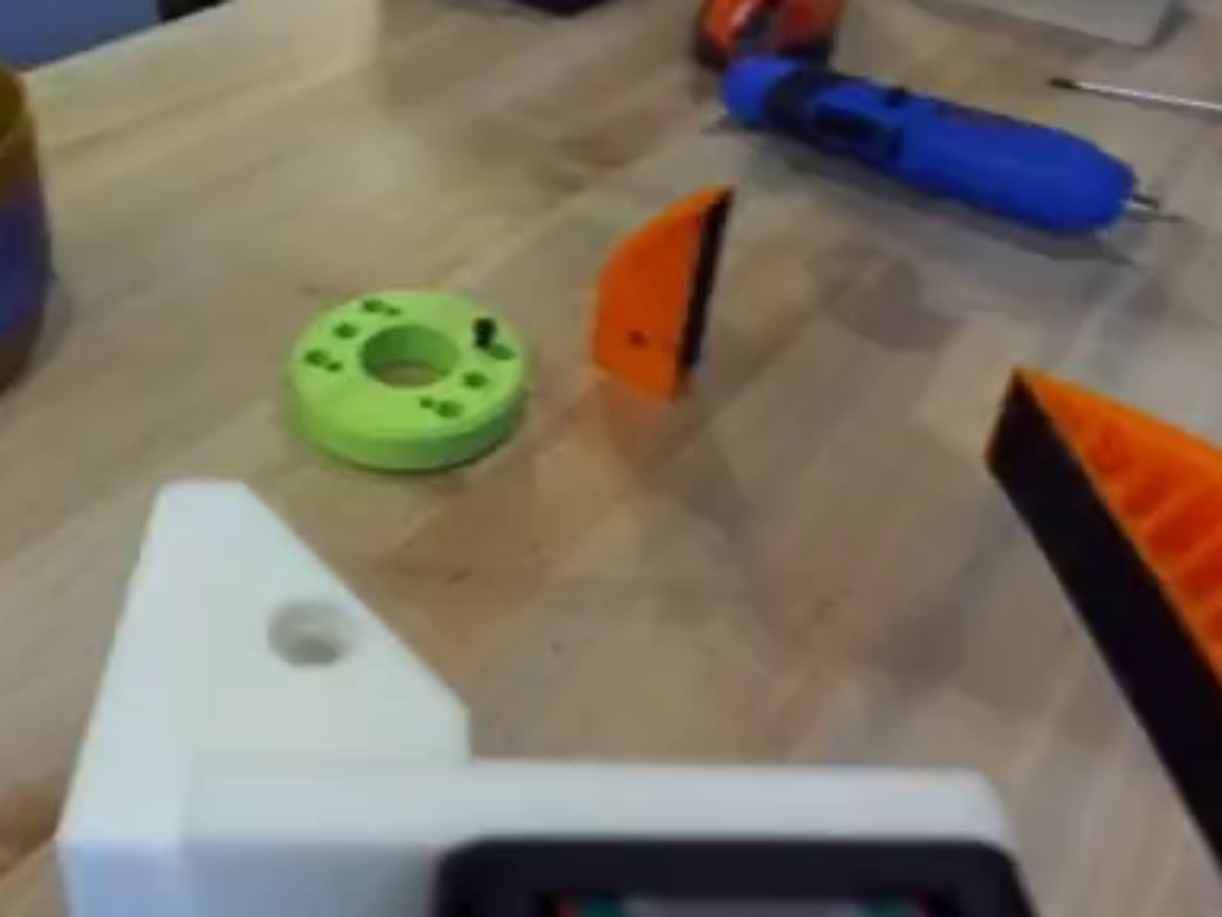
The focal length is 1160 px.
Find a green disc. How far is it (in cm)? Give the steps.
Position in the image: (402, 361)
Endpoints: (291, 382), (526, 382)
Size in pixels = 526 - 291 = 235 px
Physical size ≈ 8.6 cm
Depth = focal length · physical size / size in pixels = 1160 · 8.6 / 235 = 42.5 cm
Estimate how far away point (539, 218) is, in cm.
55.7
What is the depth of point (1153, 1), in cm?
72.7
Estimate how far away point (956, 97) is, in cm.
68.2
